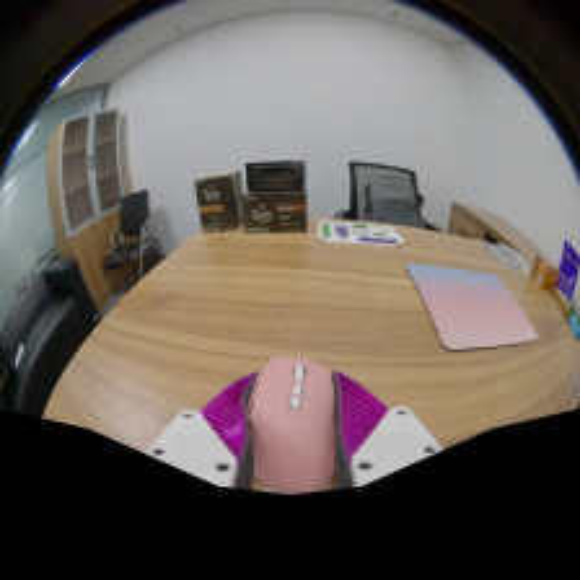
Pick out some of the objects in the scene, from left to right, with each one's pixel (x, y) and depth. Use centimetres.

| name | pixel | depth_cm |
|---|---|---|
| black chair | [135, 208] | 153.1 |
| brown cardboard box | [218, 198] | 50.3 |
| brown cardboard box | [262, 211] | 49.5 |
| black chair | [389, 195] | 105.5 |

